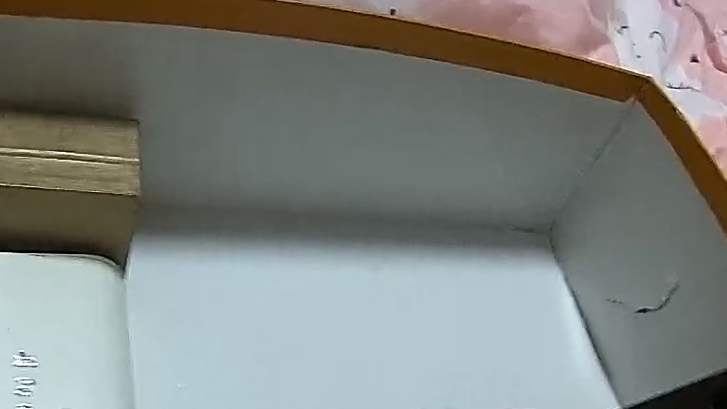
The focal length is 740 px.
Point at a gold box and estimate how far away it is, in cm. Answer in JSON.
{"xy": [55, 181], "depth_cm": 24.6}
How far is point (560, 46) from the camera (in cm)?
43.7
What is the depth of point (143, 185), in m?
0.310
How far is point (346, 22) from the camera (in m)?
0.264
